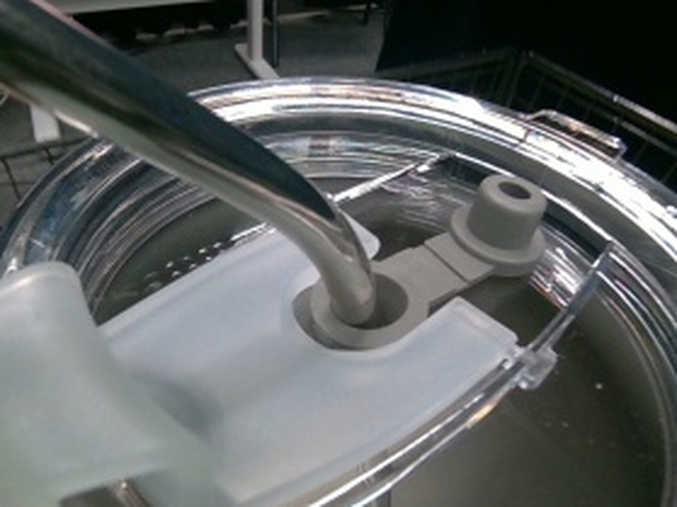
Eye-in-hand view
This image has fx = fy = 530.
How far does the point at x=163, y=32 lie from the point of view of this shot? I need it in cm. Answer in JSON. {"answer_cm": 204.7}
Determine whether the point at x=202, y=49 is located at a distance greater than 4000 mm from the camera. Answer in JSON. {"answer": false}
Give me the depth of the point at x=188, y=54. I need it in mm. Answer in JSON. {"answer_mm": 1969}
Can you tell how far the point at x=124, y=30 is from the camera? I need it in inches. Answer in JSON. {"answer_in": 76.5}
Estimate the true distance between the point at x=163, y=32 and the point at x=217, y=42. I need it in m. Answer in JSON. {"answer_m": 0.213}
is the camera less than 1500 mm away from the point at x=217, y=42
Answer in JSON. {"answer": false}
